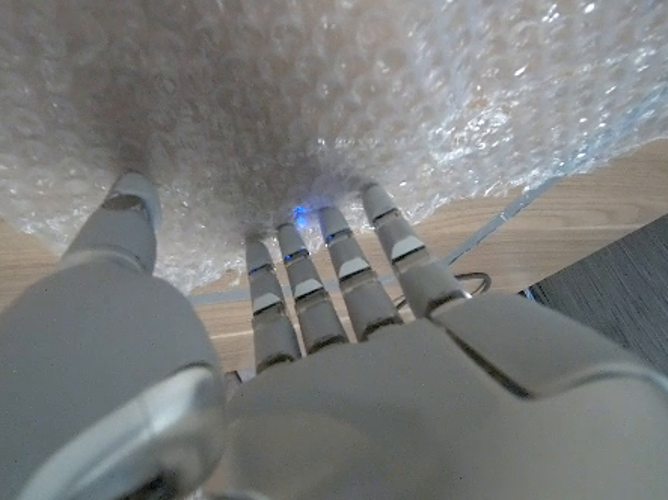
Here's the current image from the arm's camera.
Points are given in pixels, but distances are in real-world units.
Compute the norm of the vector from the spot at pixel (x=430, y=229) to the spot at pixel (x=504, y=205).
5.1 cm
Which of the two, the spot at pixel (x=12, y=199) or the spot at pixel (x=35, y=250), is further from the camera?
the spot at pixel (x=35, y=250)
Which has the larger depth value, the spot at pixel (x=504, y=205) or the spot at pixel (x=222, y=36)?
the spot at pixel (x=504, y=205)
